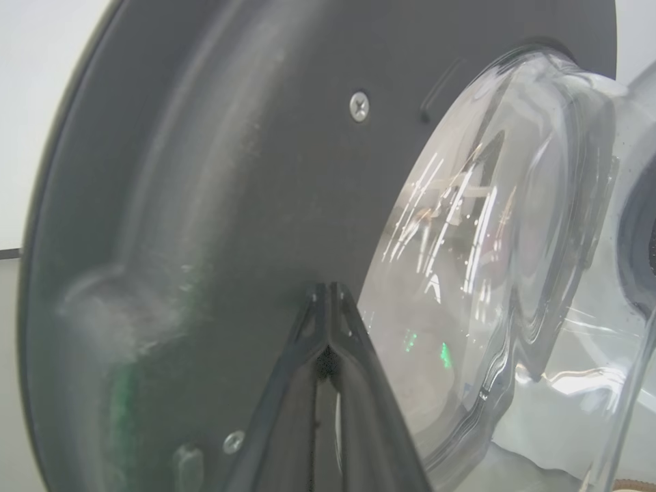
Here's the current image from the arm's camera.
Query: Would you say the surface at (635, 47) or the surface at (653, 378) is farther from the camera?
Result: The surface at (653, 378)
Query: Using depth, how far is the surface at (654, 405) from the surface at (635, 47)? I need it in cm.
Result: 43.4 cm
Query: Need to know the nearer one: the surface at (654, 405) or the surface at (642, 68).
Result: The surface at (642, 68)
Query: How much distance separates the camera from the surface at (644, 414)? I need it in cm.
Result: 41.4 cm
